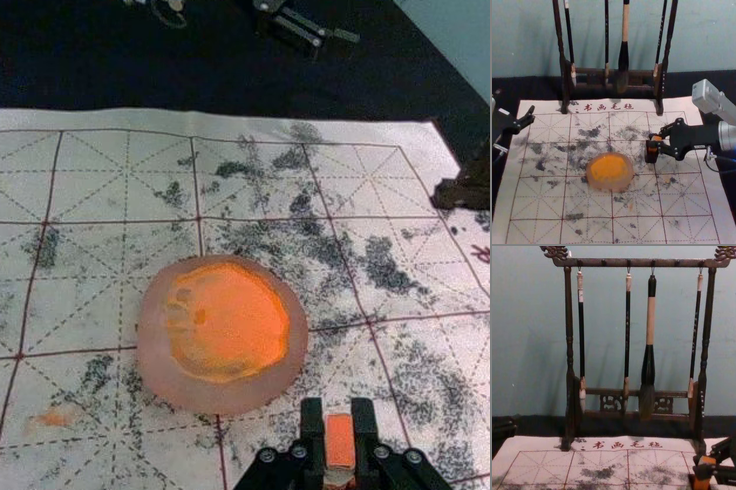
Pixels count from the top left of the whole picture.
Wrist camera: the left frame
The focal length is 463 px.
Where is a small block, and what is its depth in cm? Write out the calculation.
Location: (340, 441)
Endpoints: (340, 414), (340, 468)
Size in the image = 468 − 414 = 54 px
True size ≈ 1.7 cm
Depth = focal length × true size ÷ size in the image = 463 × 1.7 ÷ 54 = 14.6 cm
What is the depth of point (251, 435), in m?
0.235
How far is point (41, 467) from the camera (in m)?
0.207
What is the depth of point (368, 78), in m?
0.534
